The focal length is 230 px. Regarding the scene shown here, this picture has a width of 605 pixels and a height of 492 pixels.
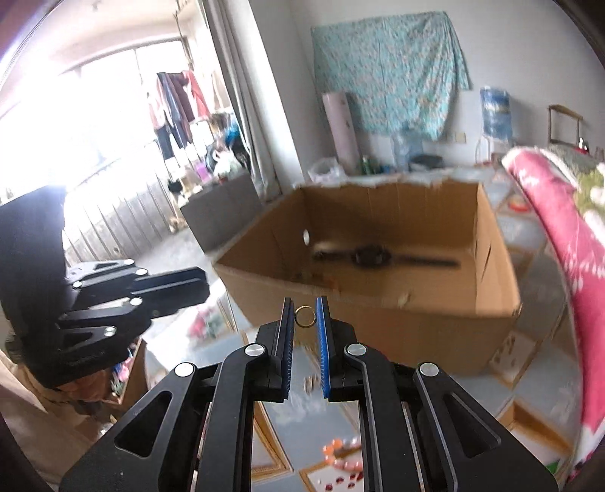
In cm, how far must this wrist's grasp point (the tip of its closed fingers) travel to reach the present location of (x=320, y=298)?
1.7

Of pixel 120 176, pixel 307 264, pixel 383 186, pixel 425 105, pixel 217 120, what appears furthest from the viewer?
pixel 217 120

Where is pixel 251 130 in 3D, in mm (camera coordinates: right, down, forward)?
(-467, -960, 1683)

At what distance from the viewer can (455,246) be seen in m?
0.316

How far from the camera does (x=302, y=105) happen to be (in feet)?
5.579

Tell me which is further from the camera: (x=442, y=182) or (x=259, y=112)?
(x=259, y=112)

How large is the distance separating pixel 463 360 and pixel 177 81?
2523mm

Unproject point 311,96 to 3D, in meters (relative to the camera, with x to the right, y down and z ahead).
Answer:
(0.025, -1.374, 1.777)

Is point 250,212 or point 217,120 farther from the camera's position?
point 217,120

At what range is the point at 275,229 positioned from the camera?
1.146 ft

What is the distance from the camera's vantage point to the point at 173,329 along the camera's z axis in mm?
343

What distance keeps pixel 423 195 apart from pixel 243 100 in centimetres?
179.3

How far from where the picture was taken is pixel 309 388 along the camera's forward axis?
0.217 m

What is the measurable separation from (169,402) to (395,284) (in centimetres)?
29.8

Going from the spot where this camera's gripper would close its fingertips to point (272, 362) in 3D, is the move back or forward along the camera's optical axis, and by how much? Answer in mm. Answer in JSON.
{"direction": "back", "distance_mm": 53}

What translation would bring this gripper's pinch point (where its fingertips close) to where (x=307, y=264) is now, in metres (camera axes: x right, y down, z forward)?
(-0.002, -0.010, 0.260)

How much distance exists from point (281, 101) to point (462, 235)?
170.1cm

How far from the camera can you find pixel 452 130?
1.484m

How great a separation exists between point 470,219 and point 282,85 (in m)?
1.771

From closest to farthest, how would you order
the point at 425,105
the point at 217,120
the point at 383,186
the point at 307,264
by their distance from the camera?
1. the point at 383,186
2. the point at 307,264
3. the point at 425,105
4. the point at 217,120

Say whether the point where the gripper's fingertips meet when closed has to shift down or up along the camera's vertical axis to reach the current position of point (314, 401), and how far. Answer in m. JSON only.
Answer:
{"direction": "down", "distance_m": 0.121}

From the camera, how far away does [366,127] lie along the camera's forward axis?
1.853 meters

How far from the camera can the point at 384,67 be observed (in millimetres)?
1418

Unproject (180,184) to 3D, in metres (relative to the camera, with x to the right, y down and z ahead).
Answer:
(-1.036, -0.518, 1.622)

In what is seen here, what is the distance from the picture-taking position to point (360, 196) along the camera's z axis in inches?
13.93

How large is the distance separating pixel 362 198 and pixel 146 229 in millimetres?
2506

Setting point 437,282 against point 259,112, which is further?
point 259,112
